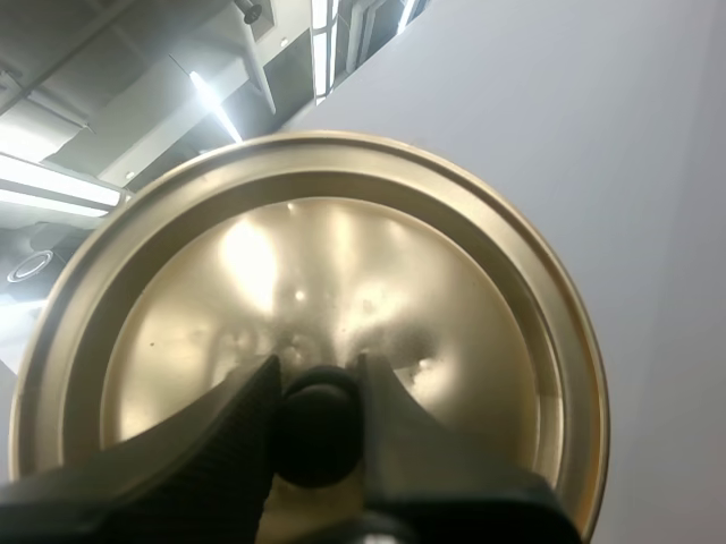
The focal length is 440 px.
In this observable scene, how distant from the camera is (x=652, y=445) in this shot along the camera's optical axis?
54.8 cm

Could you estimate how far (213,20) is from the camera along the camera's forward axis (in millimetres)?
2373

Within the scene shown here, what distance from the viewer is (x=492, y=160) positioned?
0.507m

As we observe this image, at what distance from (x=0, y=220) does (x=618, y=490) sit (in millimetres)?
2928

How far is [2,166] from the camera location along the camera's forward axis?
179.9cm

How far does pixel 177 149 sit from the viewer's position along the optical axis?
3.223m

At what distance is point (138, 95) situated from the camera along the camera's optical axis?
2.464 meters

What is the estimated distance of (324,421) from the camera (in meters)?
0.116

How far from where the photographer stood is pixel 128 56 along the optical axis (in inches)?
85.49

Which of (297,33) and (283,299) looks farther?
(297,33)

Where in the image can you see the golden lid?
(340, 260)

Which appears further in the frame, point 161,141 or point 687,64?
point 161,141

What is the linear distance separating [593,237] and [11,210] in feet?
9.169

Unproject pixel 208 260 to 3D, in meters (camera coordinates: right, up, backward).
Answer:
(-0.056, 0.004, -0.152)

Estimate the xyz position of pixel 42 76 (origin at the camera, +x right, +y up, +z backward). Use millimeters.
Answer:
(-1465, 869, -1950)

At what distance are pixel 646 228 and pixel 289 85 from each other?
10.897ft

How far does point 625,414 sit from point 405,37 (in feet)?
1.711

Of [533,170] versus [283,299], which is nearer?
[283,299]
